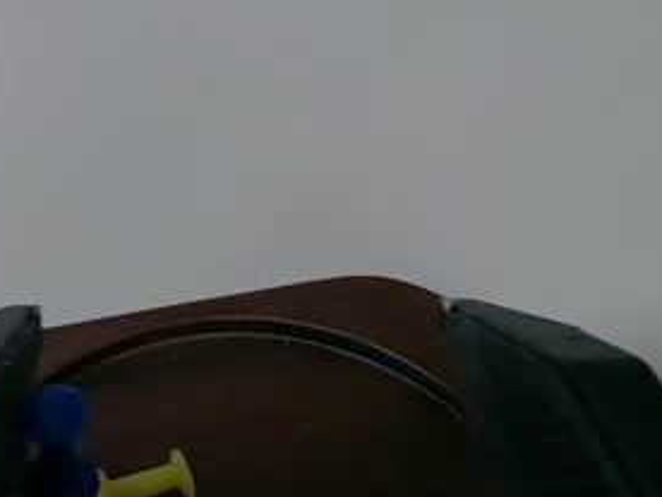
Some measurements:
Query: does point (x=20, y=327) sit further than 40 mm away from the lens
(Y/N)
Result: Y
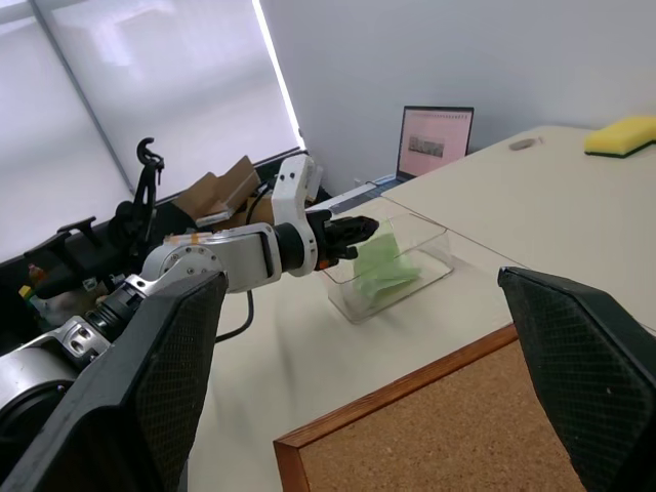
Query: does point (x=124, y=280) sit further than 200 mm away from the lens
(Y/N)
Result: Y
